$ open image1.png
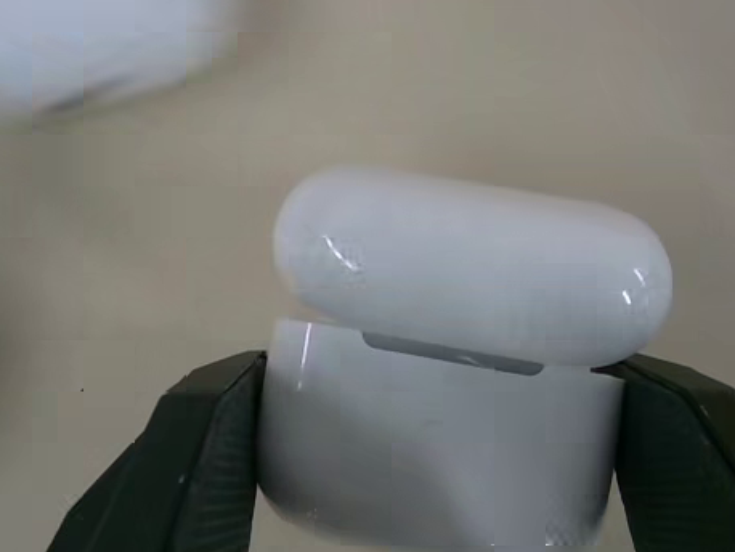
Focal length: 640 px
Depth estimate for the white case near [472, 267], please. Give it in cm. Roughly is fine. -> about 8 cm
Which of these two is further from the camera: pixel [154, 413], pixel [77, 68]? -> pixel [77, 68]
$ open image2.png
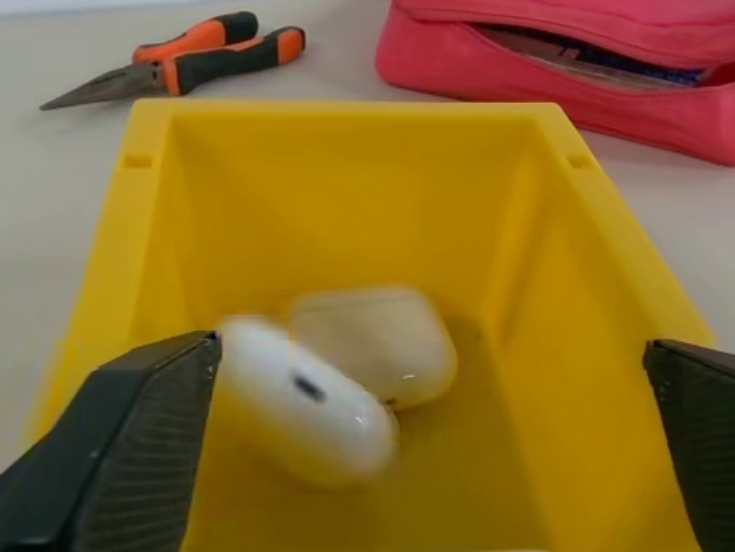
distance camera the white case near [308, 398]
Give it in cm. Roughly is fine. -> about 16 cm
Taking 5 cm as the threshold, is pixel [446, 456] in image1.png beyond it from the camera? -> yes
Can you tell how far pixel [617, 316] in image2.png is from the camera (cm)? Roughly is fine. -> about 14 cm
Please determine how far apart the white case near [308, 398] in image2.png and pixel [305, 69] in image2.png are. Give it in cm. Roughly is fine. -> about 30 cm
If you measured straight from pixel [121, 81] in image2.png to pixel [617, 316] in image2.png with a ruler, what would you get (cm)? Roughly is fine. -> about 31 cm
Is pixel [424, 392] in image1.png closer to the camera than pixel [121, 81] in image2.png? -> yes
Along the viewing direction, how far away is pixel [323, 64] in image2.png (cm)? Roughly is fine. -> about 42 cm
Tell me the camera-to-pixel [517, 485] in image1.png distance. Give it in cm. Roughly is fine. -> about 8 cm
